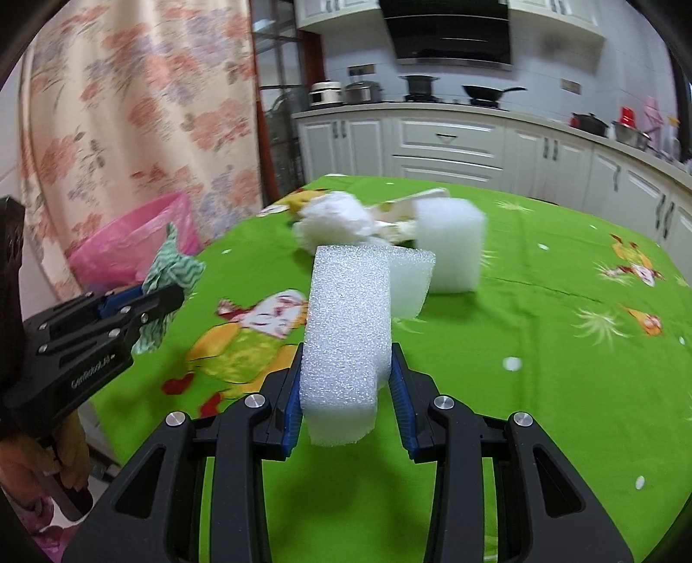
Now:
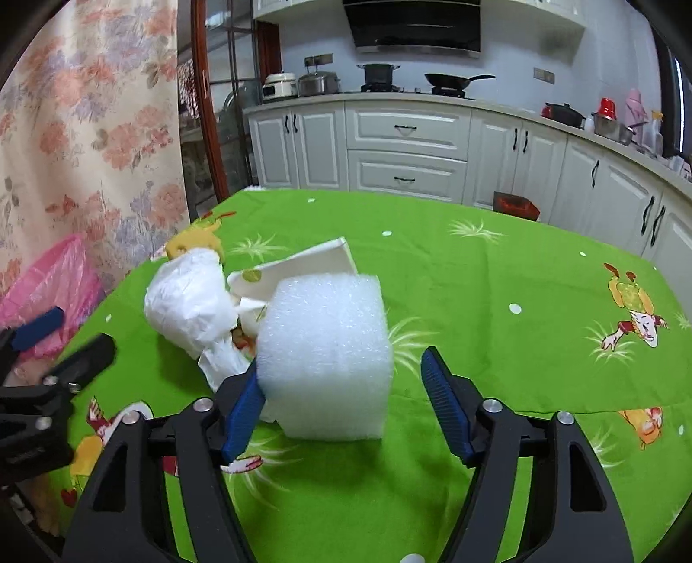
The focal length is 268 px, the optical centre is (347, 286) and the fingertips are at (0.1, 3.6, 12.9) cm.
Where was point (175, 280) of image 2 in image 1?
[333, 202]
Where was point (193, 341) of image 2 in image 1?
[353, 235]
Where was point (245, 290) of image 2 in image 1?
[379, 216]
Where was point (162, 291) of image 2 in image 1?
[327, 205]
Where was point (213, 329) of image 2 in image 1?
[366, 229]
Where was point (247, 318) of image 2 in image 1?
[382, 230]
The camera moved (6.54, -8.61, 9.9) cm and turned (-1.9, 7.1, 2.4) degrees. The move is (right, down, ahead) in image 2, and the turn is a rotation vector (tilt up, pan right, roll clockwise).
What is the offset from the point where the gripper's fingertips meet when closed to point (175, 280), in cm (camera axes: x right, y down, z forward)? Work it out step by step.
Match in image 1: (333, 202)
Lens distortion: too large to triangulate
Depth by eye: about 14.8 cm
Right of the camera: about -11.3 cm
Down from the camera: about -0.4 cm
Offset = (right, down, depth) - fingertips = (-11.3, -0.4, 14.8) - (0.1, 3.6, 12.9) = (-11.4, -4.0, 1.9) cm
Would the fingertips close on that exact spot? no
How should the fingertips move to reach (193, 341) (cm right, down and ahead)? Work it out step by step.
Match in image 1: (353, 235)
Lens distortion: too large to triangulate
Depth by eye: about 13.8 cm
Right of the camera: about -9.2 cm
Down from the camera: about 3.3 cm
Offset = (right, down, depth) - fingertips = (-9.2, 3.3, 13.8) - (0.1, 3.6, 12.9) = (-9.3, -0.3, 0.9) cm
Would the fingertips close on that exact spot? no
